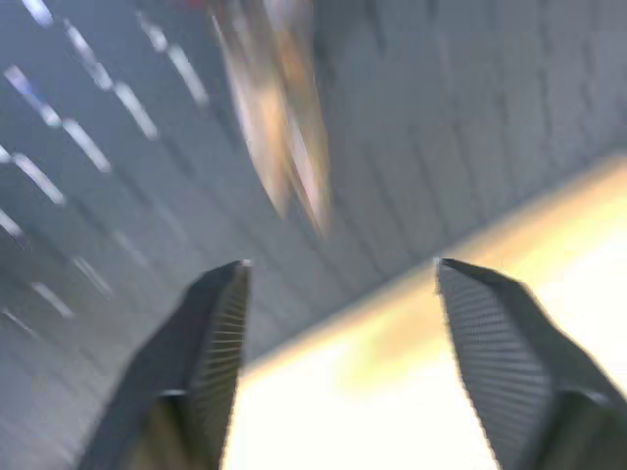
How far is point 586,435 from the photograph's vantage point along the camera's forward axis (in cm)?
6.2

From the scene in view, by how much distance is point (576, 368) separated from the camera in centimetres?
6.4

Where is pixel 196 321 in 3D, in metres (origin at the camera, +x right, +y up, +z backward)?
(-0.021, -0.016, -0.072)

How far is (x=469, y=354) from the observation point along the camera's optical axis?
0.087 m

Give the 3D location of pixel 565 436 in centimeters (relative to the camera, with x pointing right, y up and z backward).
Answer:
(4.2, -3.3, -6.3)

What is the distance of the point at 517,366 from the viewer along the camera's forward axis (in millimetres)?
68

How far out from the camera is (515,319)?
71mm

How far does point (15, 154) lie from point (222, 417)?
159 millimetres

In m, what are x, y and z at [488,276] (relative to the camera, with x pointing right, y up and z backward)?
(0.039, -0.009, -0.085)

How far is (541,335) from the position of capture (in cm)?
6.9

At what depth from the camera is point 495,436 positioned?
2.98 inches

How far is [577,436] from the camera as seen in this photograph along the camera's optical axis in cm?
6.3

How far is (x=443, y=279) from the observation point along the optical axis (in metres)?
0.104

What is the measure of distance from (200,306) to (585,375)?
0.069 metres
